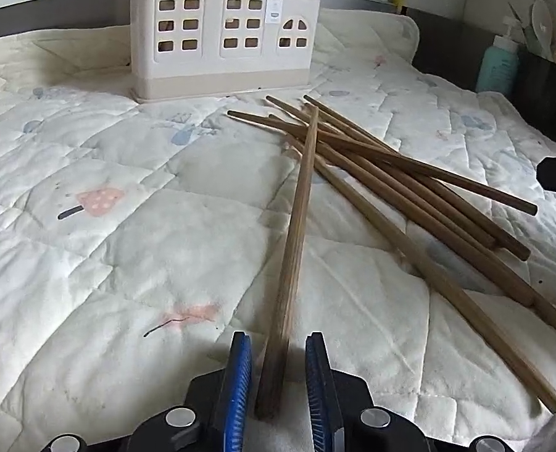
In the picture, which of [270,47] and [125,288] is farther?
[270,47]

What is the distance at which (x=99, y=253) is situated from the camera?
6.17 inches

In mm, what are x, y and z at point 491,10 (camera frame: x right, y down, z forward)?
(422, -436, 581)

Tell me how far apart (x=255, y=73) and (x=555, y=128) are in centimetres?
48.7

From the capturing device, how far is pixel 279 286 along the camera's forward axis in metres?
0.150

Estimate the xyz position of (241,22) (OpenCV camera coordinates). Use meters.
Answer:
(-0.034, -0.192, 0.321)

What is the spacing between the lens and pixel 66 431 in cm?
9.0

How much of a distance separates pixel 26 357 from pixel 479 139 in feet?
1.294

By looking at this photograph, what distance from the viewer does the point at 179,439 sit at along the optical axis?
6.6cm

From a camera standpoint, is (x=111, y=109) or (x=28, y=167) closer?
(x=28, y=167)

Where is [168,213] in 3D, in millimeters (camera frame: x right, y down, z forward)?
(-55, -6, 185)

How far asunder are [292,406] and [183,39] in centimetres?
31.2

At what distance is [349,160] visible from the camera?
245 mm

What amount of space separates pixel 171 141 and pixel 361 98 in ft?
0.753

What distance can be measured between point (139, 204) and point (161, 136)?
88mm

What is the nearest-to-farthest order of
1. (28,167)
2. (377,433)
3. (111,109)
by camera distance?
1. (377,433)
2. (28,167)
3. (111,109)

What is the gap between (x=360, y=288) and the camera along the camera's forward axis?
15.7 centimetres

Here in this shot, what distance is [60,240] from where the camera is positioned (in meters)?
0.160

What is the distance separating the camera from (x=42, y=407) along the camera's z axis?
9.5cm

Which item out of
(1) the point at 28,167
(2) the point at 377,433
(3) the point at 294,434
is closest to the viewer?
(2) the point at 377,433

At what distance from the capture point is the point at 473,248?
17.8 cm

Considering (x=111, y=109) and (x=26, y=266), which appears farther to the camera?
(x=111, y=109)

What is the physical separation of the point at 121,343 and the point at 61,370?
0.025 metres
